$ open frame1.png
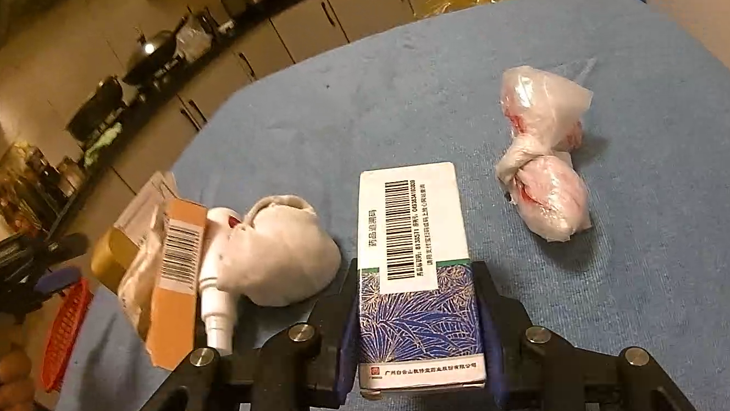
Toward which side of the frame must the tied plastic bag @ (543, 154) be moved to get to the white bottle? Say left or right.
left
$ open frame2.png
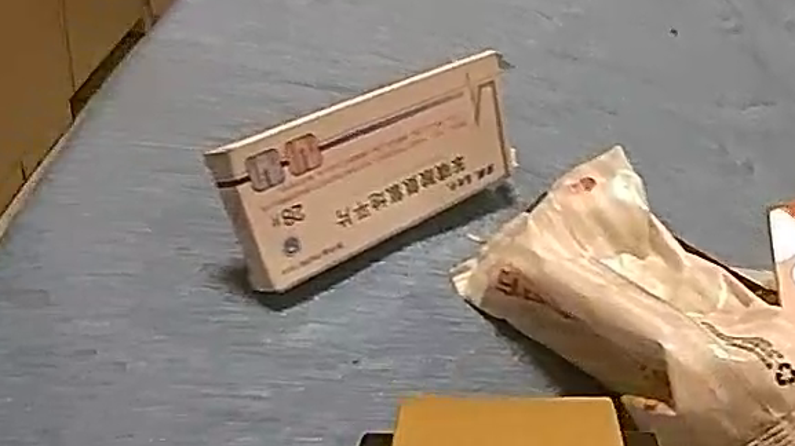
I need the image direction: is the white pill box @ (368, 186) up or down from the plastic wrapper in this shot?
up
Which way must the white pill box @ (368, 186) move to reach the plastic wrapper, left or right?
right
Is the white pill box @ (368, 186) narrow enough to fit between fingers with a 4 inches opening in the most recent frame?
yes
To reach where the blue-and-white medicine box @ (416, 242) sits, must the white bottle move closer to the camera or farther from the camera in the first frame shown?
closer
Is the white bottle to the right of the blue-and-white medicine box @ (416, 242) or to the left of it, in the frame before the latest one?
left
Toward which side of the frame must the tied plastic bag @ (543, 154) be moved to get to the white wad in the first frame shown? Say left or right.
left
